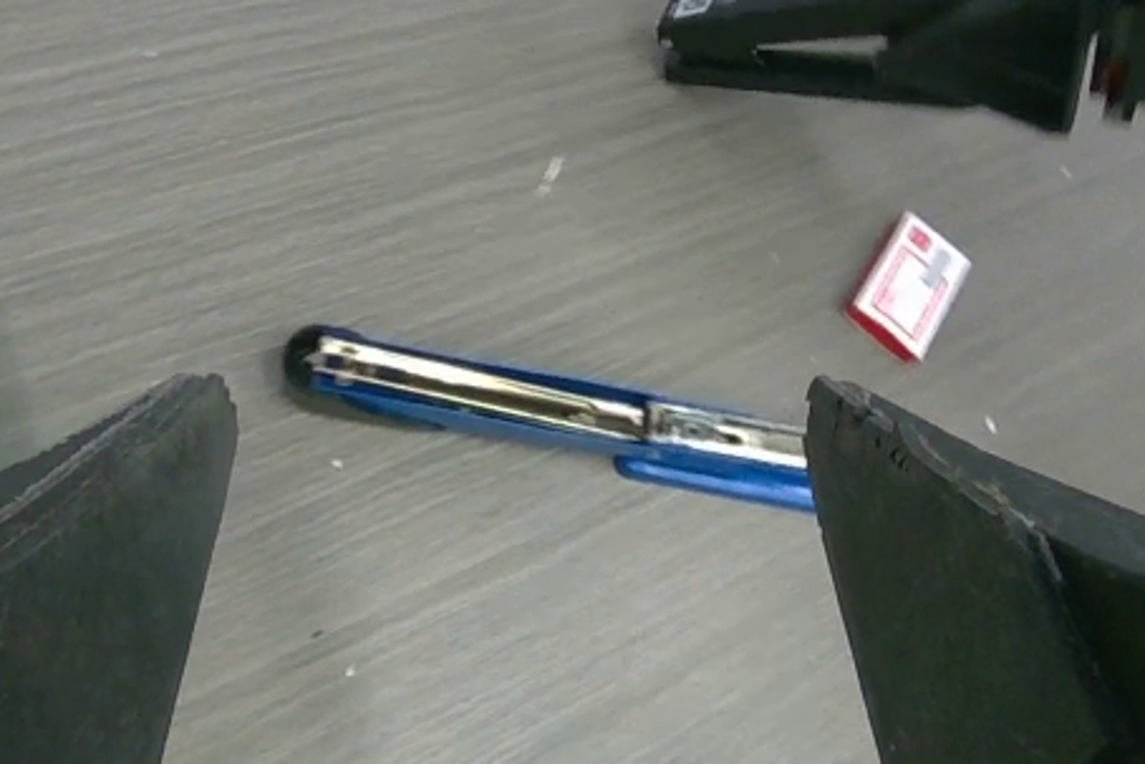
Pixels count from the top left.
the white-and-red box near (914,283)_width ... 4.2 centimeters.
